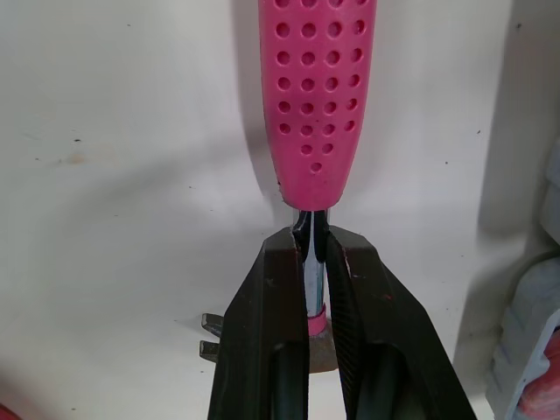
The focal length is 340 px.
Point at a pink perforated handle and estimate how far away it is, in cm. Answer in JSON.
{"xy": [316, 41], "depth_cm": 6.3}
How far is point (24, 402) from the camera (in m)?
0.132
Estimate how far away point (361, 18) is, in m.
0.063
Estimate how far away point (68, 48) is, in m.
0.067
